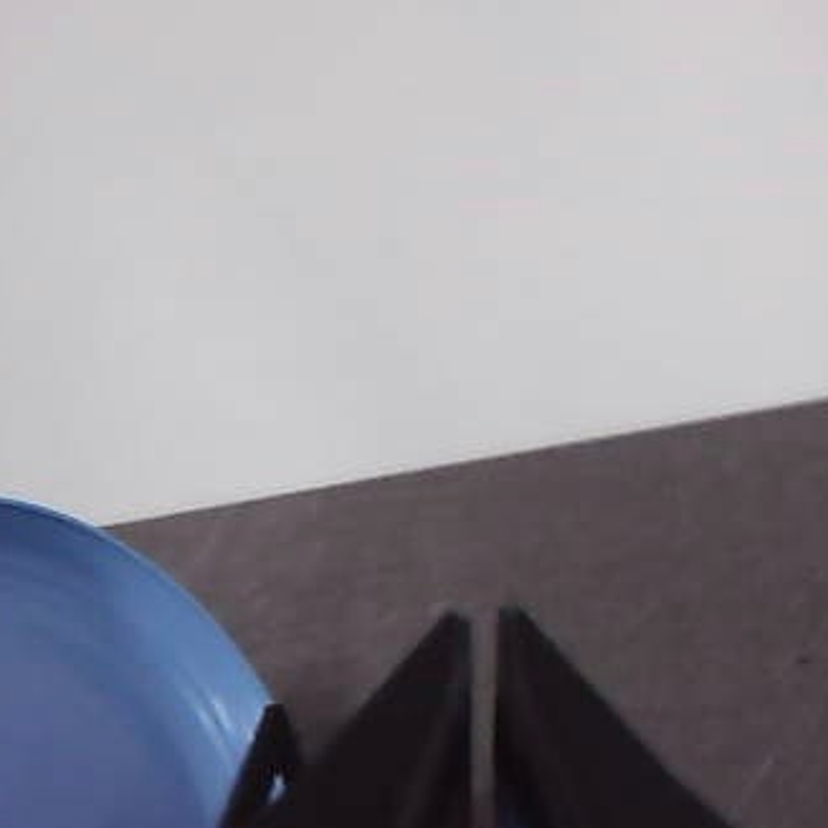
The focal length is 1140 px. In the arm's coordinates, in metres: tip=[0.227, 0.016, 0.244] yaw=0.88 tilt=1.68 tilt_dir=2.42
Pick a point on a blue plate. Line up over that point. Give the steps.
Blue plate: at (16, 735)
Going straight down, the gripper lands: below the image
Error right in the image: about -0.168 m
Error up in the image: about 0.198 m
Image right, in the arm's axes = (cos(yaw), sin(yaw)) = (cos(0.88), sin(0.88)) = (0.637, 0.771)
Image up, in the arm's axes = (-sin(yaw), cos(yaw)) = (-0.771, 0.637)
Move = error right * image right + error up * image up = -0.168 * (0.637, 0.771) + 0.198 * (-0.771, 0.637) = (-0.260, -0.003) m
Target = tip + move = (0.227, 0.016) + (-0.260, -0.003) = (-0.033, 0.013) m
Length of the move = sqrt((-0.260)^2 + (-0.003)^2) = 0.260 m
Lined up before the move (within 0.02 m)? 0.260 >= 0.02, so no
